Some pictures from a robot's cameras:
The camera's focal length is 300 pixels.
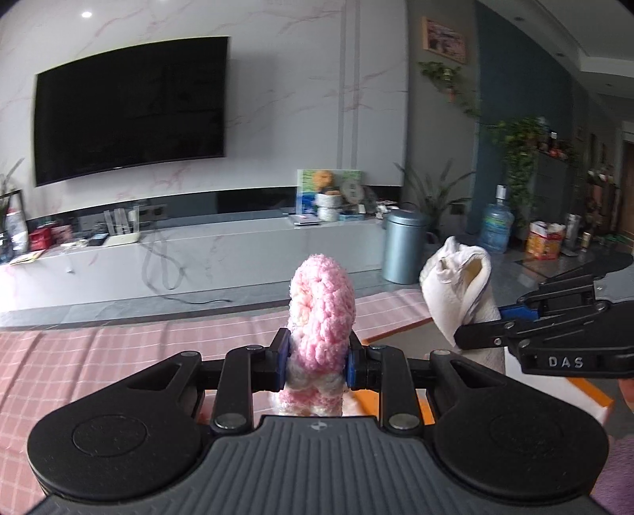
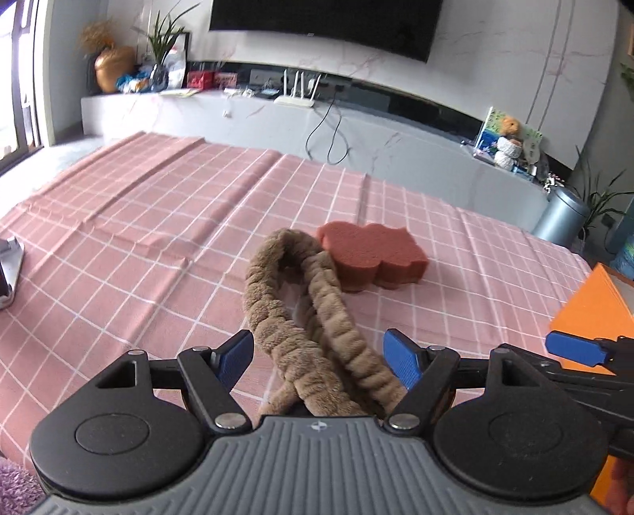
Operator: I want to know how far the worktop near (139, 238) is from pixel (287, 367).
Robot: 0.24 m.
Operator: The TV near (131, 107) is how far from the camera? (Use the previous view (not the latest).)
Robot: 1.13 m.
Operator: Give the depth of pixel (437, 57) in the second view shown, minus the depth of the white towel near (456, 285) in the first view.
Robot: 0.98 m.
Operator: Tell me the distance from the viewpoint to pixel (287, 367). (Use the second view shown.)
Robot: 0.19 m.
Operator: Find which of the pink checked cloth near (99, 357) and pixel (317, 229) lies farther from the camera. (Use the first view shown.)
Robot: Pixel (317, 229).
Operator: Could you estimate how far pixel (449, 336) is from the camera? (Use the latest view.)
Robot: 0.28 m.
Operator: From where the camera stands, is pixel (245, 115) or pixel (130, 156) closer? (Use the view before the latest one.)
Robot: Pixel (130, 156).
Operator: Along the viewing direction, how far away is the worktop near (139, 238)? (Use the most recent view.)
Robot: 0.29 m.
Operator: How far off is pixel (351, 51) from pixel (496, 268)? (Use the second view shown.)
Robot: 1.47 m.
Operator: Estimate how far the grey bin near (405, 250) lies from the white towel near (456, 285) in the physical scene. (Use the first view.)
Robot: 1.43 m.
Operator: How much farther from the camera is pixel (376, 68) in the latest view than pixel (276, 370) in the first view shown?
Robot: 1.22 m.
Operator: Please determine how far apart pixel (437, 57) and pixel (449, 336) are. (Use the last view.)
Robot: 1.57 m.
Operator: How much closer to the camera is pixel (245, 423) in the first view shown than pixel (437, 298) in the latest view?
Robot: 0.26 m.
